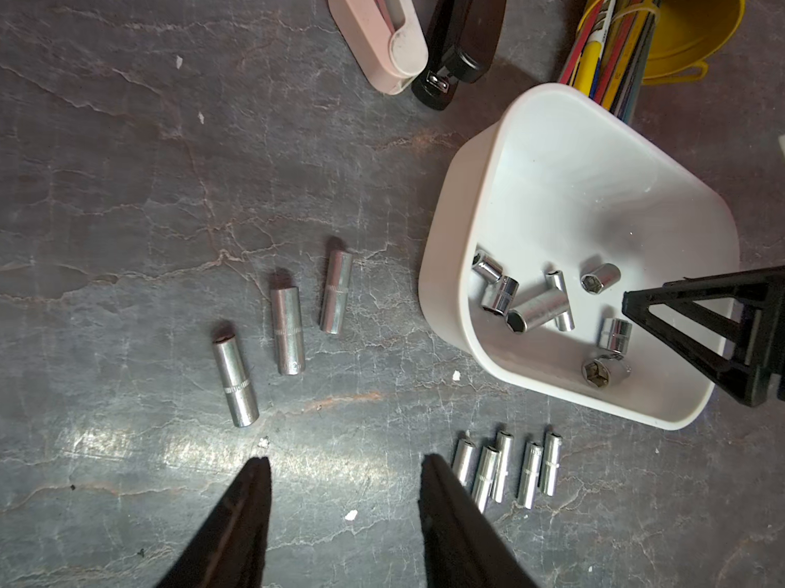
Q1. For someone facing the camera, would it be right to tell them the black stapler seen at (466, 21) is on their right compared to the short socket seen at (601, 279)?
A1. yes

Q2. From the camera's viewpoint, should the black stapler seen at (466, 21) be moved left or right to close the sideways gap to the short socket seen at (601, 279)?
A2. right

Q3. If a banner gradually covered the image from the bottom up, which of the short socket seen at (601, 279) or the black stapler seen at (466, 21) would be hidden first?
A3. the short socket

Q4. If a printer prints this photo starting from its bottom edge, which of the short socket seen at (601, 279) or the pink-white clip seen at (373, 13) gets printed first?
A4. the short socket

